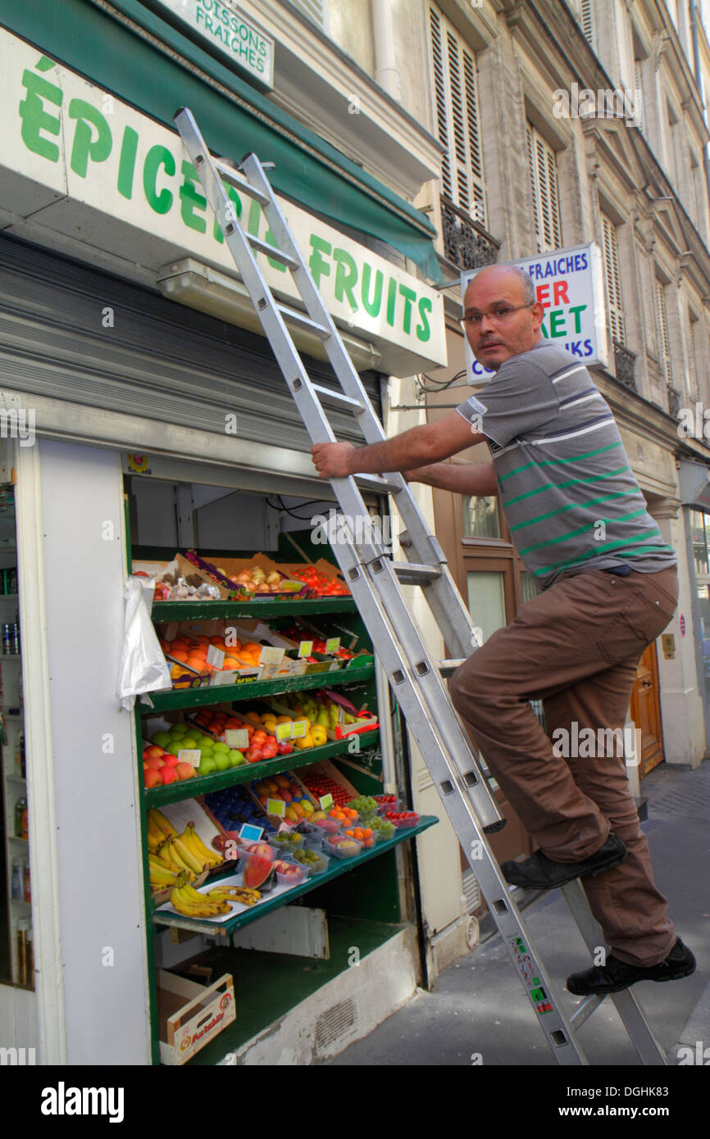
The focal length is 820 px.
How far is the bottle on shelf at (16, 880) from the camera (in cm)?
323.2
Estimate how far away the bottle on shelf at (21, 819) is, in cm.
330.3
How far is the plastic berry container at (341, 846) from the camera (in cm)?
434.0
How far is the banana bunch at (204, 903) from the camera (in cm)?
348.2
